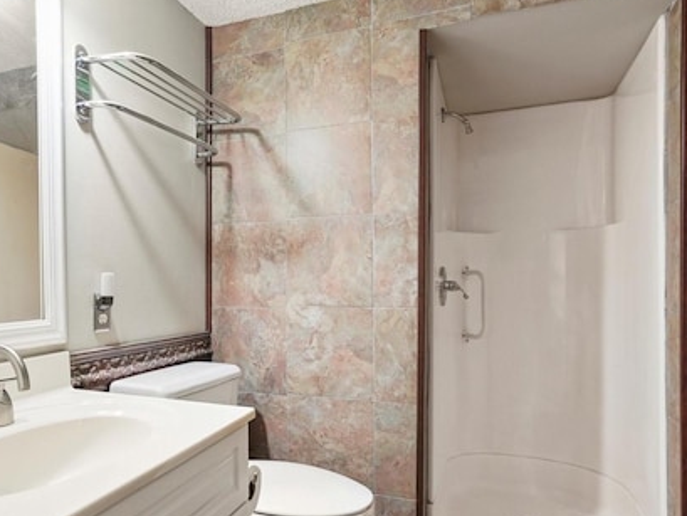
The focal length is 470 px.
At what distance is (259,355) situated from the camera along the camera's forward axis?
70.8 inches

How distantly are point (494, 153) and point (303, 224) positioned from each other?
1.37 m

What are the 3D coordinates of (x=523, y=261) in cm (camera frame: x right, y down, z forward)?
(91, 3, 262)

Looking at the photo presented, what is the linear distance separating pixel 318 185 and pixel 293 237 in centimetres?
22

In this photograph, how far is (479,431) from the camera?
2.56 meters

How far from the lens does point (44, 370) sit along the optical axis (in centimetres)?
106

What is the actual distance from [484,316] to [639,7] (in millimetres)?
1443

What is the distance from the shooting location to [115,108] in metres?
1.29

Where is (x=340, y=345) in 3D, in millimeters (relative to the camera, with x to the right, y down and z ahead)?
(-21, 328, 1727)

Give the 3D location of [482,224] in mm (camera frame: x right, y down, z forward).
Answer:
(725, -168, 2682)

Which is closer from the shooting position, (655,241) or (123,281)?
(123,281)

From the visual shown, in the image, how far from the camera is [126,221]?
4.67ft

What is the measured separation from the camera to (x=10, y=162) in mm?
1049

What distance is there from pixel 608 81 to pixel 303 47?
1398 mm

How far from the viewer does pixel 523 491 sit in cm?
236

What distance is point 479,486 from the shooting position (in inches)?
92.7

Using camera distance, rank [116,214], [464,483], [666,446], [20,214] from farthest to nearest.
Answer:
[464,483] > [666,446] > [116,214] > [20,214]

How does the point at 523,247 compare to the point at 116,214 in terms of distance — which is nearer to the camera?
the point at 116,214

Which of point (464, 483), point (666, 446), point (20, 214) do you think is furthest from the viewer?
point (464, 483)

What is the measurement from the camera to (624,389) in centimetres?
228

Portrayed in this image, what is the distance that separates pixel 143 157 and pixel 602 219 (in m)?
2.16

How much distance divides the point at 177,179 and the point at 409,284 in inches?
36.5

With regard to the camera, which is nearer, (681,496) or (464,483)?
(681,496)
